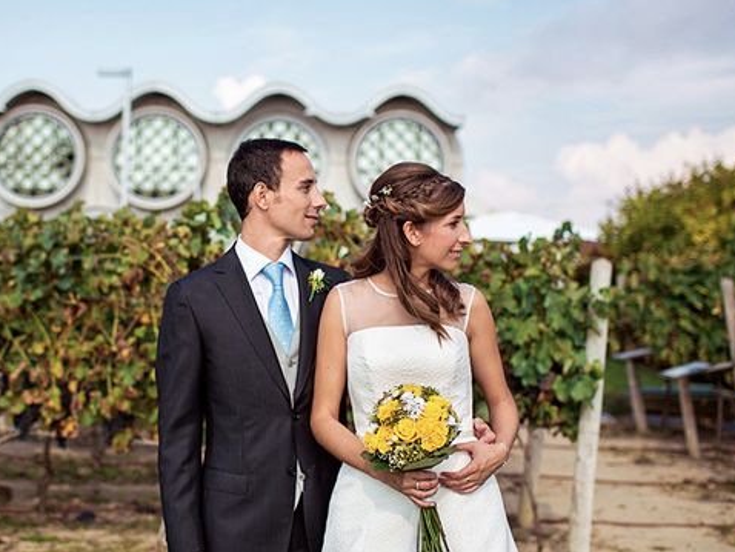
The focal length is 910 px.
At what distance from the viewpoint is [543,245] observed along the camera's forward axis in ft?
19.4

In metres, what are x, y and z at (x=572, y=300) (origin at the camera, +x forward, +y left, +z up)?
(5.67, -1.26, -0.15)

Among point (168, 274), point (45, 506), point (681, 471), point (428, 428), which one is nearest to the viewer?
point (428, 428)

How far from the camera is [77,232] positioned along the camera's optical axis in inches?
237

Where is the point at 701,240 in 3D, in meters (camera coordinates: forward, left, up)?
(20.66, -7.48, 0.80)

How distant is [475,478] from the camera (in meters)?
2.79

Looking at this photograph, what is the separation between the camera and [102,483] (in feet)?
28.7

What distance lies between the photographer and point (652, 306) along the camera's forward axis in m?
11.9

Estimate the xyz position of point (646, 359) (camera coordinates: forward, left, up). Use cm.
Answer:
(1490, -450, -134)

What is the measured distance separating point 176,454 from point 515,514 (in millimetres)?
6041

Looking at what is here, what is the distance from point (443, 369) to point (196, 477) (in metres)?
0.83

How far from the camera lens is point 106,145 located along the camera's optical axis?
1087 inches

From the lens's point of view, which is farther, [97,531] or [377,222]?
[97,531]

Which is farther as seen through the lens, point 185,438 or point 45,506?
point 45,506

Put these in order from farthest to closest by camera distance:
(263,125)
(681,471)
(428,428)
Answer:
(263,125), (681,471), (428,428)

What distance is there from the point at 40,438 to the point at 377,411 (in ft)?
29.7

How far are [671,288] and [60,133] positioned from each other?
2120 centimetres

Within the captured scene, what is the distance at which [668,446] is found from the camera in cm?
1196

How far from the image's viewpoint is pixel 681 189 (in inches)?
1025

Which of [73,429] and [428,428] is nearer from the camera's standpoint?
[428,428]

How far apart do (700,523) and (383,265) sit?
606 cm

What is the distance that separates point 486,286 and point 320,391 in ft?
10.6

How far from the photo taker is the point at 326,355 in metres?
2.81
